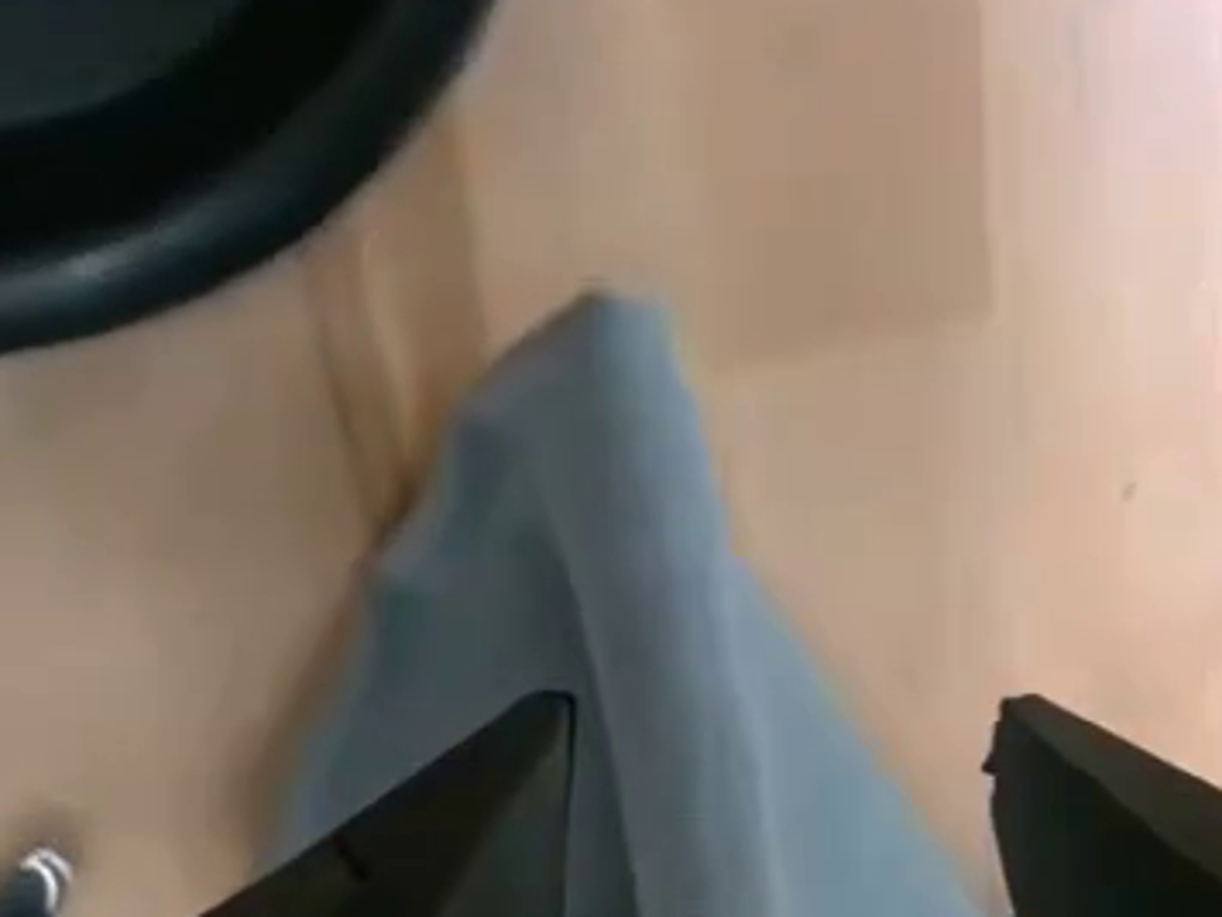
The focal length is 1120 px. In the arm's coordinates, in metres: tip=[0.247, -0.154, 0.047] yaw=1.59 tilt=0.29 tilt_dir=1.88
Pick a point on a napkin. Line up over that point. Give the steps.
Napkin: pixel (643, 643)
Where the gripper would land: (657, 585)
Gap right in the image ~ -0.002 m
Gap up in the image ~ -0.009 m
Image right, in the arm's axes = (cos(yaw), sin(yaw)) = (cos(1.59), sin(1.59)) = (-0.019, 1.000)
Image up, in the arm's axes = (-sin(yaw), cos(yaw)) = (-1.000, -0.019)
Move = gap right * image right + gap up * image up = -0.002 * (-0.019, 1.000) + (-0.009) * (-1.000, -0.019) = (0.009, -0.002) m
Goal = tip + move = (0.247, -0.154) + (0.009, -0.002) = (0.256, -0.156) m
Length of the move = sqrt(0.009**2 + (-0.002)**2) = 0.009 m
Lined up to begin with (within 0.02 m)? 0.009 < 0.02, so yes
